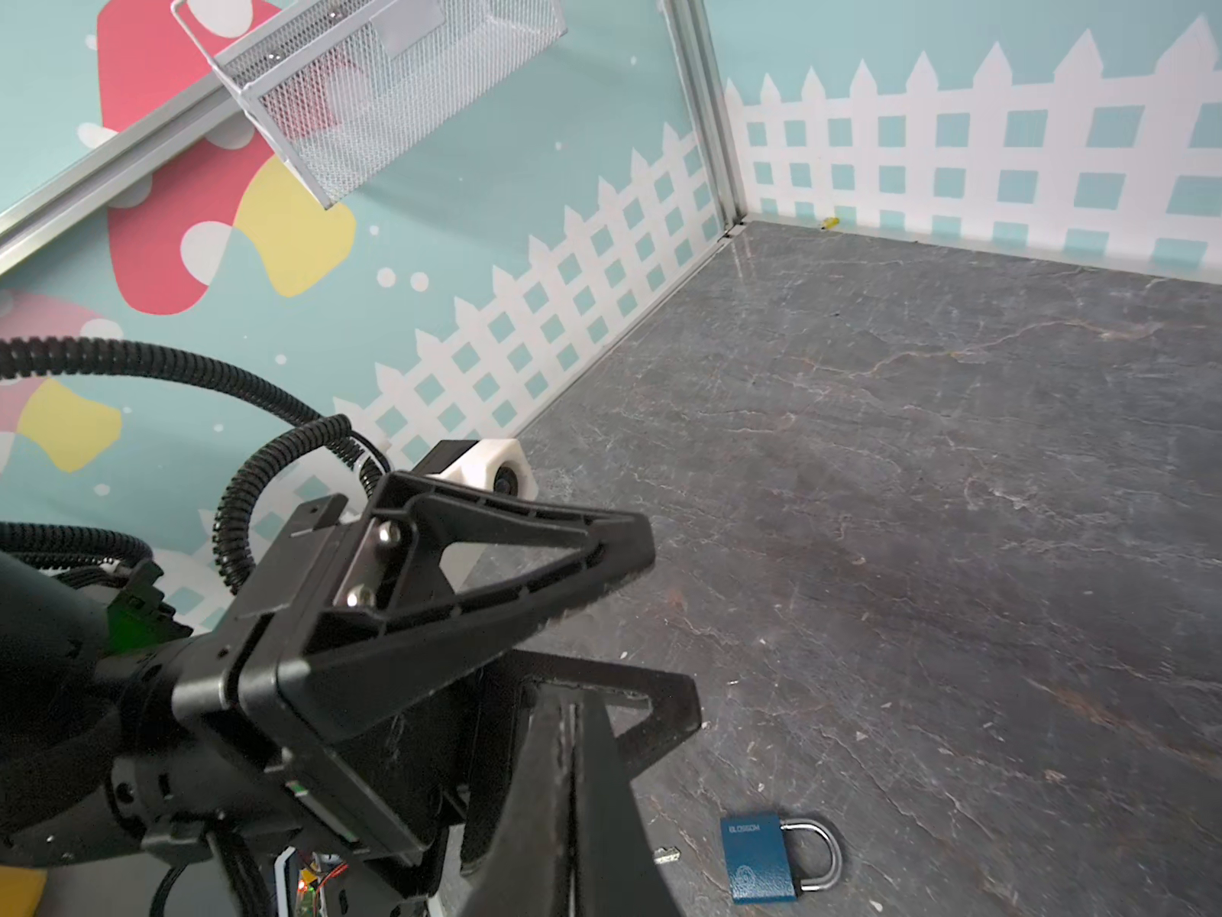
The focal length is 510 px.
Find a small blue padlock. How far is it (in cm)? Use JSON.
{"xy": [761, 873], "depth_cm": 28.4}
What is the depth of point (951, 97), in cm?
48.6
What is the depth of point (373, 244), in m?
0.556
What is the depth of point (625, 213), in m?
0.707
